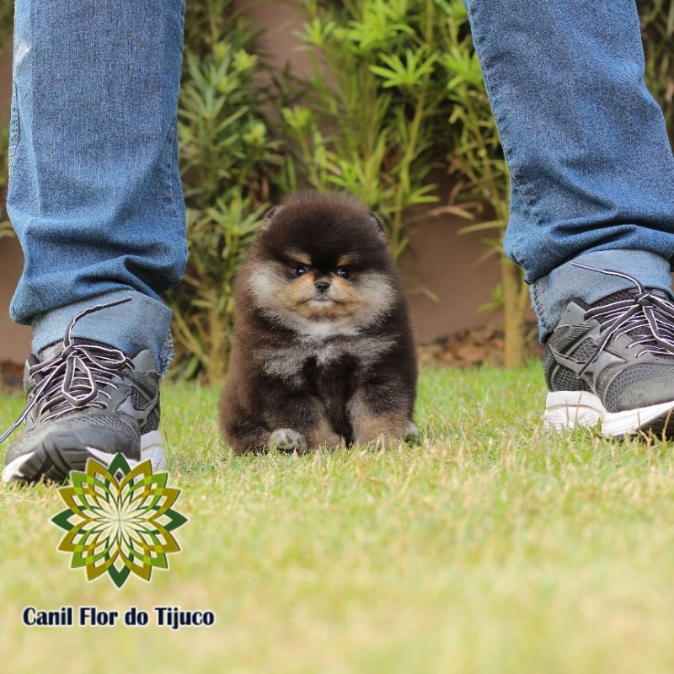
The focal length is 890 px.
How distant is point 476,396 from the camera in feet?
11.1

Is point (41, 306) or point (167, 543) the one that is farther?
point (41, 306)

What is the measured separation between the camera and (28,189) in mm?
2125

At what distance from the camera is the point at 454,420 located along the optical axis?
2699 mm

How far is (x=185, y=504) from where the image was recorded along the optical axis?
1586 millimetres

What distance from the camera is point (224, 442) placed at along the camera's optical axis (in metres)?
2.52

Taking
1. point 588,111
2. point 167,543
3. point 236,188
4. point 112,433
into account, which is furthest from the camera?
point 236,188

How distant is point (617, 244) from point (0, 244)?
13.1 ft

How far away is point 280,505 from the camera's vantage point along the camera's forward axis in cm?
152

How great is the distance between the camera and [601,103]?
2164mm

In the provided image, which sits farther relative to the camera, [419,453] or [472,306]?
[472,306]

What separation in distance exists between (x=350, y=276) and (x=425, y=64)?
2702mm

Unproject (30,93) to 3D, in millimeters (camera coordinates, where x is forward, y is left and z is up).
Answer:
(2057, 705, 559)

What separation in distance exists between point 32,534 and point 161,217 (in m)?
0.96

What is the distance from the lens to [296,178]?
17.2 ft

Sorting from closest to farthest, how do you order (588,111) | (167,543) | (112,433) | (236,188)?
(167,543) → (112,433) → (588,111) → (236,188)

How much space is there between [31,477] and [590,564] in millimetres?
1156

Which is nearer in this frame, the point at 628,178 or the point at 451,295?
the point at 628,178

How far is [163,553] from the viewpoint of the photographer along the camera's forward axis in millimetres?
1306

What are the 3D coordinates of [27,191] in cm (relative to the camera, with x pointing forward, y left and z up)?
(212, 74, 35)

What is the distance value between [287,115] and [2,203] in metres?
1.80

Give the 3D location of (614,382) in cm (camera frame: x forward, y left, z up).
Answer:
(200, -62, -10)

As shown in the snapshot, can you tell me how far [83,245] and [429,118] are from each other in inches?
132
